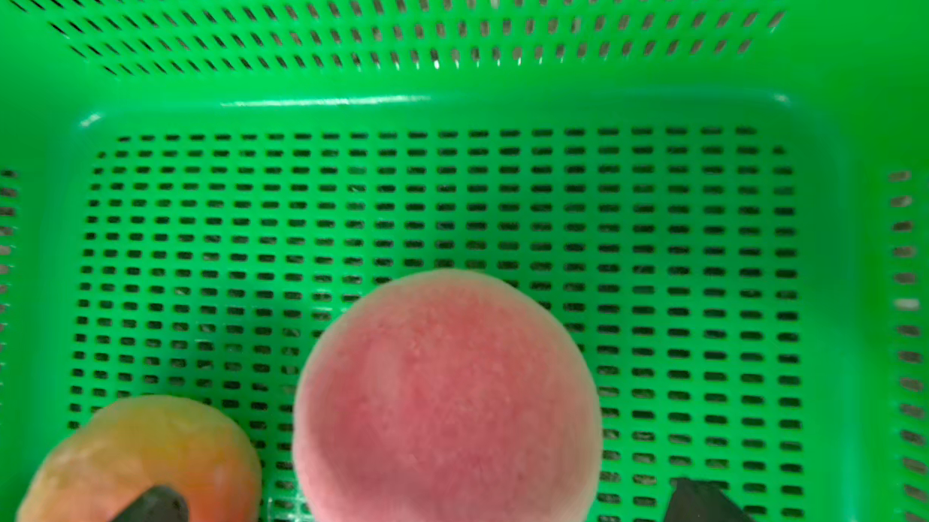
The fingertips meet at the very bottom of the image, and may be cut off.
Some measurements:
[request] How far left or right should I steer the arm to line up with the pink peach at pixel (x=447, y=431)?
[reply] 0.3 cm right to line up with the pink peach at pixel (x=447, y=431).
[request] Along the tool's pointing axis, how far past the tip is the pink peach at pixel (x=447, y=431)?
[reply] 1.6 cm more.
